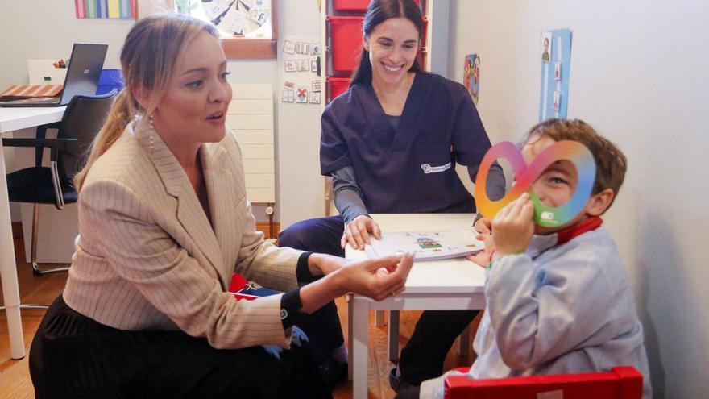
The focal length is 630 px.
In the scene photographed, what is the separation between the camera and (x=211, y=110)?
4.12ft

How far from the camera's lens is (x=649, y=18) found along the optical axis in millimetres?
1181

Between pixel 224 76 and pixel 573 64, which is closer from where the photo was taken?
pixel 224 76

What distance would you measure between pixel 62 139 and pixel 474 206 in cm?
166

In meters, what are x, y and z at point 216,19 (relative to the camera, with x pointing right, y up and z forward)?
(-0.75, 0.97, 3.43)

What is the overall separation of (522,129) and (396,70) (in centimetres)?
45

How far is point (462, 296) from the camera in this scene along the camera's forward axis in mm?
1221

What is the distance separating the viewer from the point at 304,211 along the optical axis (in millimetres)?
3490

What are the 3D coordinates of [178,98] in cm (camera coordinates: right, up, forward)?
(-34, 19, 122)

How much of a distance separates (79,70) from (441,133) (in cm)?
186

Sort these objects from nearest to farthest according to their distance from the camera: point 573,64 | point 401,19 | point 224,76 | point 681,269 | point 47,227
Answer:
point 681,269 < point 224,76 < point 573,64 < point 401,19 < point 47,227

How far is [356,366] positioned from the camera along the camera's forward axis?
1.28 metres

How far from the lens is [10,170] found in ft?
11.3

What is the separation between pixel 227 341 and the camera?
118 centimetres

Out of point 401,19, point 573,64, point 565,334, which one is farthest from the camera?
point 401,19

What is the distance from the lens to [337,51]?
295cm

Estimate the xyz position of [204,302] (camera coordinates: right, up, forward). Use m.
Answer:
(-0.28, -0.19, 1.18)

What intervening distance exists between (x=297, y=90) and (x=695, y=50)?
2.50 m

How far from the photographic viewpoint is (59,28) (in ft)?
11.0

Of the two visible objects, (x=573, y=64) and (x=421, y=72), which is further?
(x=421, y=72)

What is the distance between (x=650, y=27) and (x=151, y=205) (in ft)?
3.23

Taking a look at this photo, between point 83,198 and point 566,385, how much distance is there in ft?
2.87

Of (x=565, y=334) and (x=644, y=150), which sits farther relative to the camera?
(x=644, y=150)
